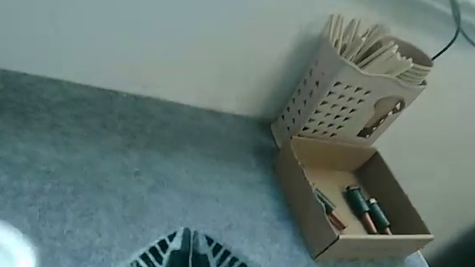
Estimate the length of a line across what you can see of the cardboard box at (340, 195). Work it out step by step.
True size: about 21.0 cm
Edges: (303, 137), (380, 258)
Apparent size = sqrt((380 - 303)^2 + (258 - 137)^2) = 143 px
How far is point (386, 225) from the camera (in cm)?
56.8
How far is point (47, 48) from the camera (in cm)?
49.4
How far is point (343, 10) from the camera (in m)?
0.545
